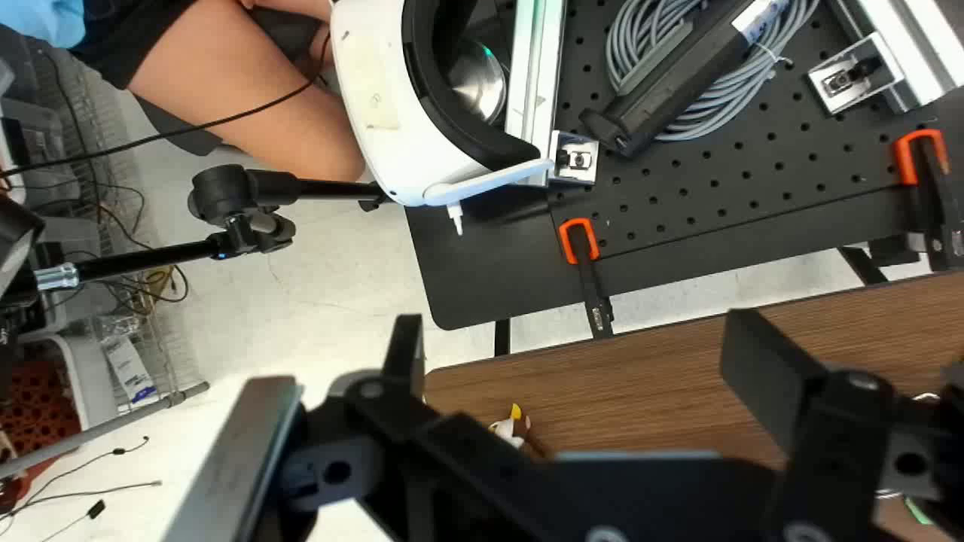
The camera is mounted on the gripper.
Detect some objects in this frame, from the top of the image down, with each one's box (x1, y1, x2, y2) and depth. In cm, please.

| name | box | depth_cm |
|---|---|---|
| coiled gray cable | [606, 0, 819, 142] | 46.7 |
| black perforated board | [550, 0, 941, 257] | 46.2 |
| white VR headset | [331, 0, 587, 235] | 37.7 |
| black perforated board | [406, 0, 964, 330] | 54.1 |
| black plastic bar | [580, 0, 750, 157] | 42.0 |
| metal bracket | [808, 32, 906, 115] | 43.9 |
| clear plastic bin | [0, 98, 81, 209] | 144.1 |
| black jointed mounting arm | [0, 165, 386, 308] | 33.4 |
| clear plastic bin | [22, 217, 117, 338] | 146.6 |
| orange and black clamp | [559, 218, 614, 339] | 50.3 |

